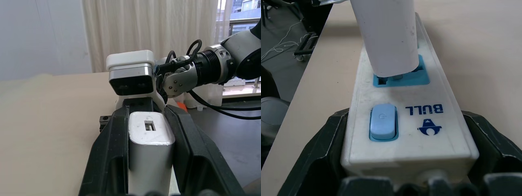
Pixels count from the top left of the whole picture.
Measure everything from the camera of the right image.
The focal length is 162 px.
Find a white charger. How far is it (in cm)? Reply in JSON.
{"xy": [387, 34], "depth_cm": 6.9}
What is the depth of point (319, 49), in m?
0.219
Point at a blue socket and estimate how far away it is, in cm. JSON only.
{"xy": [401, 77], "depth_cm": 8.9}
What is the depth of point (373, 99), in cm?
8.1
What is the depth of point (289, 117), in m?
0.135
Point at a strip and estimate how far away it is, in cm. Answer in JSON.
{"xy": [432, 122], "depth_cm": 6.9}
